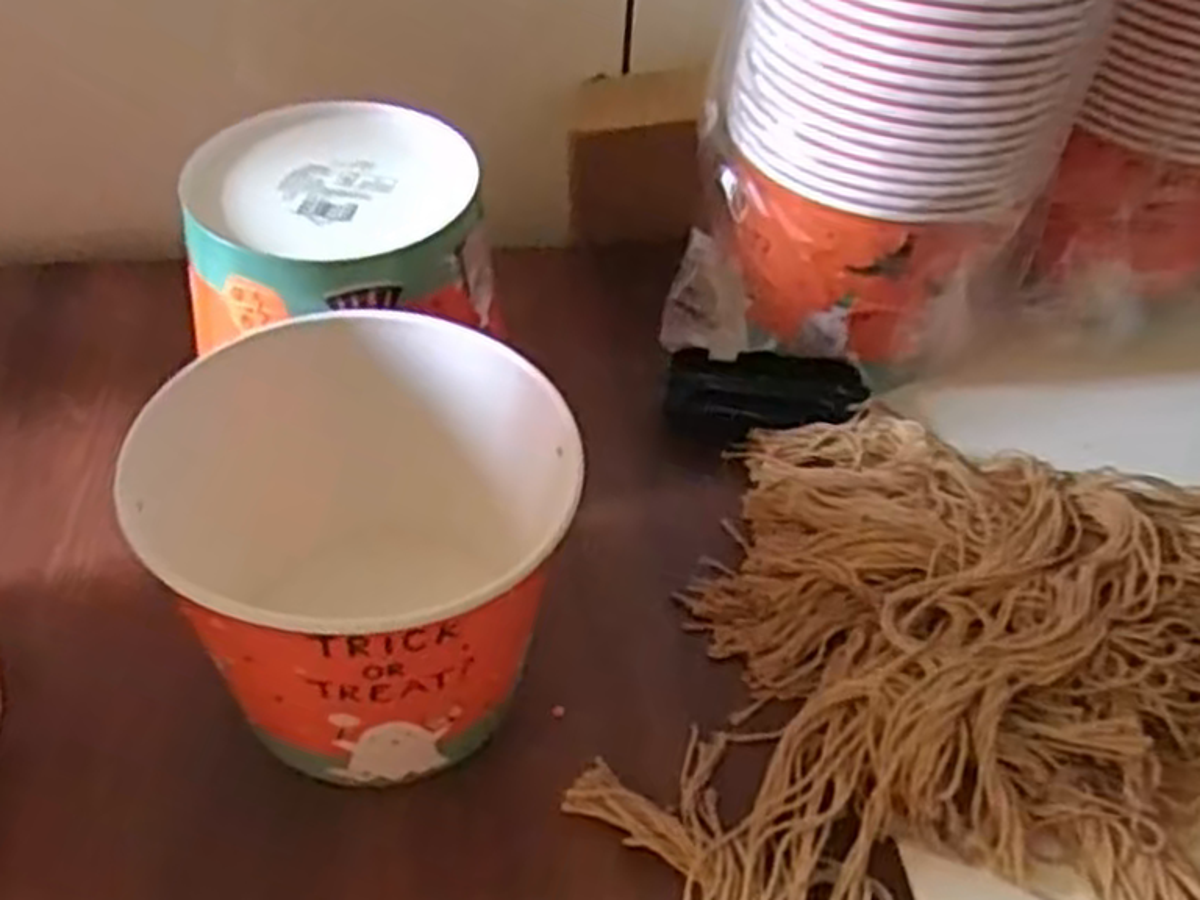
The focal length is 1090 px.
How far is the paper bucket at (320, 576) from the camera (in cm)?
44.8
